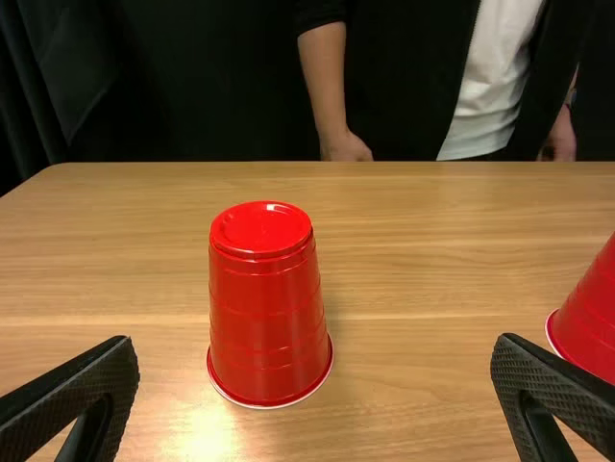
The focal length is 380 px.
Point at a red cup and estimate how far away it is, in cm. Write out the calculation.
Position in the image: (270, 355)
Edges: (270, 201), (270, 407)
Span in the image = 407 - 201 = 206 px
Physical span ≈ 13.5 cm
Distance = focal length × physical span / span in the image = 380 × 13.5 / 206 = 24.9 cm
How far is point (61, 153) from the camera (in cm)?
64.0
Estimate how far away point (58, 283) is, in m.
0.351
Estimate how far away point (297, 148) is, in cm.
64.4
